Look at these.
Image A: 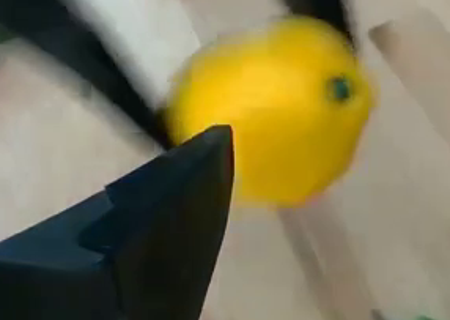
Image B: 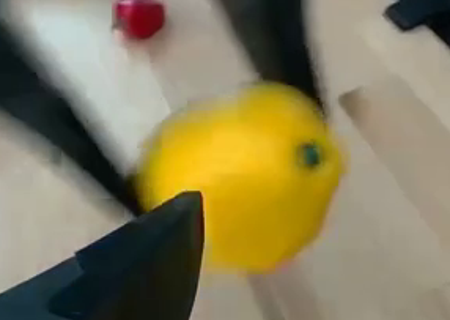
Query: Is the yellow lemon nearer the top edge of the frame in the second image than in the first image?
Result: no
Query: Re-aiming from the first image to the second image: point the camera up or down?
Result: up
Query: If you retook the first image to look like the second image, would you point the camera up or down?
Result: up
